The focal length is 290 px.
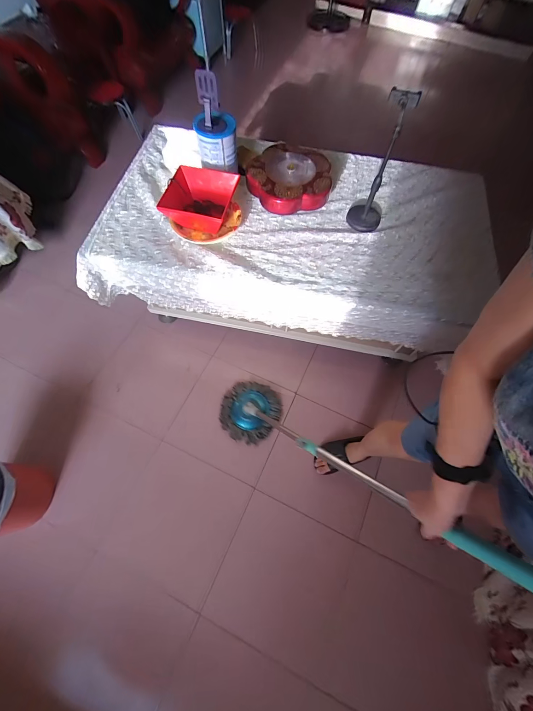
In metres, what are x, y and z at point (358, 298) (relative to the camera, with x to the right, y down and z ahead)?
(0.273, -0.169, 0.851)

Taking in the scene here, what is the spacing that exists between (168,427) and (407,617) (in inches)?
44.61

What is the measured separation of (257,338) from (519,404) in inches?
43.72

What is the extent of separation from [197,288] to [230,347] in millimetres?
432

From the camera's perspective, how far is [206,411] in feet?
4.113

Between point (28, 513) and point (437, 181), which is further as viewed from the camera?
point (437, 181)

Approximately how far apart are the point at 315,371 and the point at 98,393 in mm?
991

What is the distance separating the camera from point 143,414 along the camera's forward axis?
1.227m

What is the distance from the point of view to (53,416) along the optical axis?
4.041ft

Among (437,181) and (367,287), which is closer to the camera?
(367,287)

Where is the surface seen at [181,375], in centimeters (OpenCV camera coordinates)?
(-38.6, 9.3, 129.7)

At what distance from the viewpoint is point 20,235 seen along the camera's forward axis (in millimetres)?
1364

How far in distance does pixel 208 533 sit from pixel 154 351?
2.613ft

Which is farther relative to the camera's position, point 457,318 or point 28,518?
point 28,518

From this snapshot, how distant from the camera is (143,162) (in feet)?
3.554

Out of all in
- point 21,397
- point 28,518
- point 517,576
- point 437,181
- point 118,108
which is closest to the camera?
point 517,576

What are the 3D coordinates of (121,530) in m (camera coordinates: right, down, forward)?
(-0.521, 0.630, 1.032)

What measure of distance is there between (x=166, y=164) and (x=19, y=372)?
1.102m

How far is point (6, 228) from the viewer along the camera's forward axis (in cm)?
132.0

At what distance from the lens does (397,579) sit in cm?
107.2

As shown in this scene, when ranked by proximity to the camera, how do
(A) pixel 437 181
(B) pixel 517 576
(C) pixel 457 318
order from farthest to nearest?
(A) pixel 437 181 > (C) pixel 457 318 > (B) pixel 517 576

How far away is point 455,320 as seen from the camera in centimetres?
83.9

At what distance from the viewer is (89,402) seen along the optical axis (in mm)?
1267
